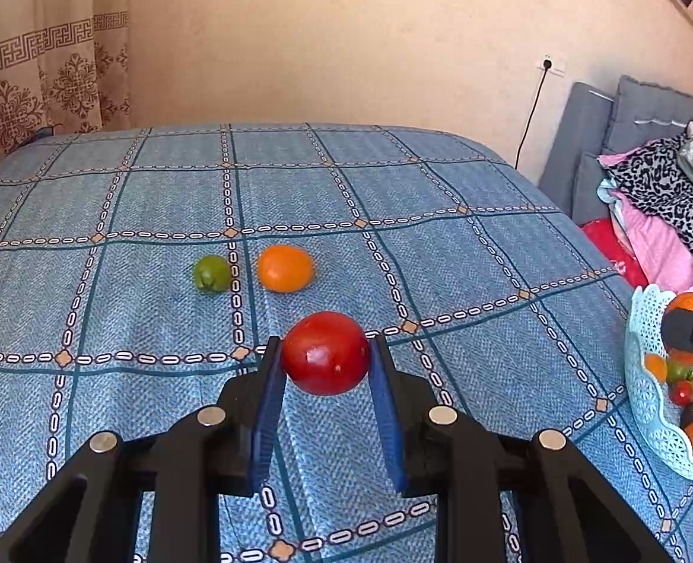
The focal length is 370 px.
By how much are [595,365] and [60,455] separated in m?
0.395

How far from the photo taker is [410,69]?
3.497 feet

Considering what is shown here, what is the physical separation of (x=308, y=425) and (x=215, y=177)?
29.0cm

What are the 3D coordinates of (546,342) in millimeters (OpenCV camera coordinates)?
(171, 55, 277)

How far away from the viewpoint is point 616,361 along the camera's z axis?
0.860 feet

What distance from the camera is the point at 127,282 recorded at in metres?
0.248

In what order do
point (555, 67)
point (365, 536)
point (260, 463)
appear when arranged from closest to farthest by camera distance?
point (260, 463), point (365, 536), point (555, 67)

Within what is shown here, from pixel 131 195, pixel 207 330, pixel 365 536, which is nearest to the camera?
pixel 365 536

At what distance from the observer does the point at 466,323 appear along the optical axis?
0.285m

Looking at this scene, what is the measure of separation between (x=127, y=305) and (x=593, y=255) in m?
0.501

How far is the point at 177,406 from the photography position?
0.638 feet

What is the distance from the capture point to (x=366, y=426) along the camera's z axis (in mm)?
212

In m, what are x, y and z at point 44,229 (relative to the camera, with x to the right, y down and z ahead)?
(-0.289, -0.043, 0.259)

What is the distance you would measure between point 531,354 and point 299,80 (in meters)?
1.060

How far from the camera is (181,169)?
376mm

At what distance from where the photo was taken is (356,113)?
44.83 inches

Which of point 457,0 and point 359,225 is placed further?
point 457,0

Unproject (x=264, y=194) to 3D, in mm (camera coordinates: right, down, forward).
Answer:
(-84, -89, 361)

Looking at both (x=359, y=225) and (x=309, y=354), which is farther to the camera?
(x=359, y=225)

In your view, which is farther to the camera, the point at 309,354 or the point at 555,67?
the point at 555,67

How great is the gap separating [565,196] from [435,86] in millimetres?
777

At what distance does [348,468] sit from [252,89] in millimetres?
1111

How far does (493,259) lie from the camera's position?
1.146 ft
